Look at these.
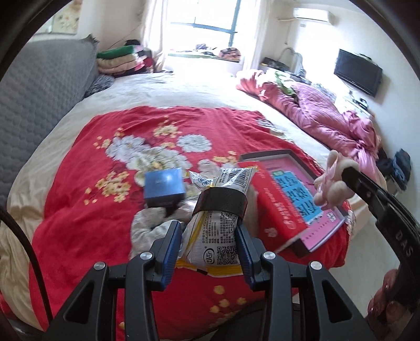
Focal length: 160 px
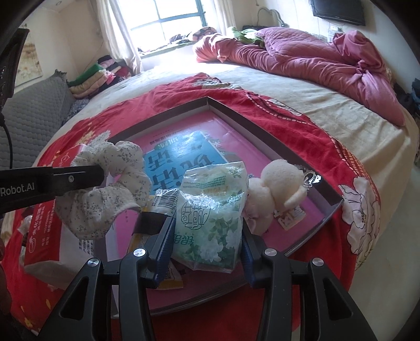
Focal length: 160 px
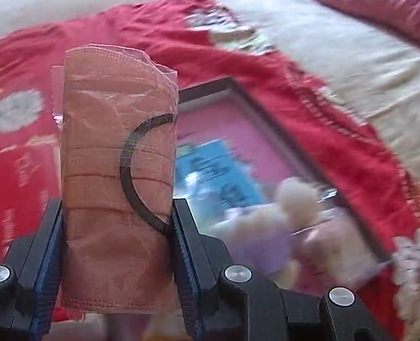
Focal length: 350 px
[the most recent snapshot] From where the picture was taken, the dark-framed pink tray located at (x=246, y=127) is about 418mm away.
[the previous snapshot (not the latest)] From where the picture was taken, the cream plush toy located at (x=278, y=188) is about 117mm away.
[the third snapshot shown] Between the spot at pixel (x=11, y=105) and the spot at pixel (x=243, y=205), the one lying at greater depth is the spot at pixel (x=11, y=105).
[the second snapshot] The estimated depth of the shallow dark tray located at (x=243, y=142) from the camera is 226mm.
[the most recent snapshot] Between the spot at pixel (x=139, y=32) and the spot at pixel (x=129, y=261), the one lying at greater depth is the spot at pixel (x=139, y=32).
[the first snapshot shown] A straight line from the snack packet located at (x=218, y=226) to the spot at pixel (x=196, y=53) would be 3236mm long.
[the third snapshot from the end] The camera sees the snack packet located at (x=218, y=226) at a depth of 107mm.
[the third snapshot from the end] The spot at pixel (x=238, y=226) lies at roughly 107mm from the camera.
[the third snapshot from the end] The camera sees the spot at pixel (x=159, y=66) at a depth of 1903mm.
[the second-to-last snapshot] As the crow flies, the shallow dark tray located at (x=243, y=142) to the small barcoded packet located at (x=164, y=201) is 146mm.
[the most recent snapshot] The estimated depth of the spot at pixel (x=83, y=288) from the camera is 98mm.
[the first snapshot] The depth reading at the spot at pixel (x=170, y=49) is 2167mm.
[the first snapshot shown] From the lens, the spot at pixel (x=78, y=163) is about 350mm away.
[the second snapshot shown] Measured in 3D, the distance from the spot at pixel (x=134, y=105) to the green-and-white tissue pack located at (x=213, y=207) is 537mm.
